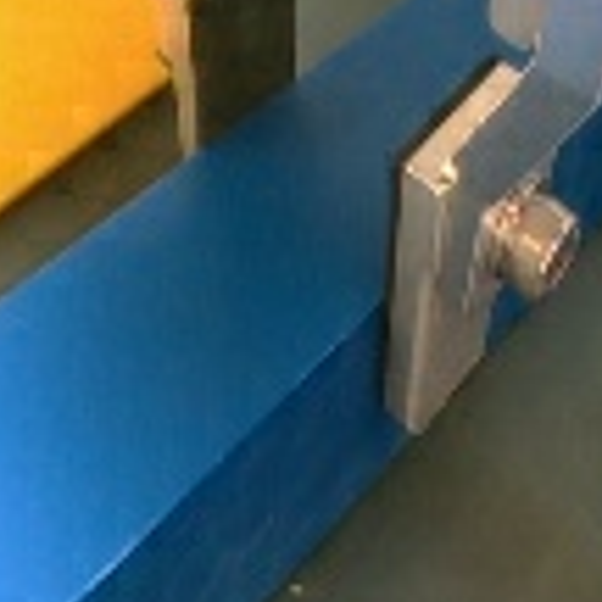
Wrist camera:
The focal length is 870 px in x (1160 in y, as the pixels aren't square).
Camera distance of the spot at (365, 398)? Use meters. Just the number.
0.13

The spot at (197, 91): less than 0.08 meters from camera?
no

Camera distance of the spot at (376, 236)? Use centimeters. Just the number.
13

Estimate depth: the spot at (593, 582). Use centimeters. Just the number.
15

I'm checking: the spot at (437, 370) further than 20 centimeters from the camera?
no

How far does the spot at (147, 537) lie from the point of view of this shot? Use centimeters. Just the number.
10

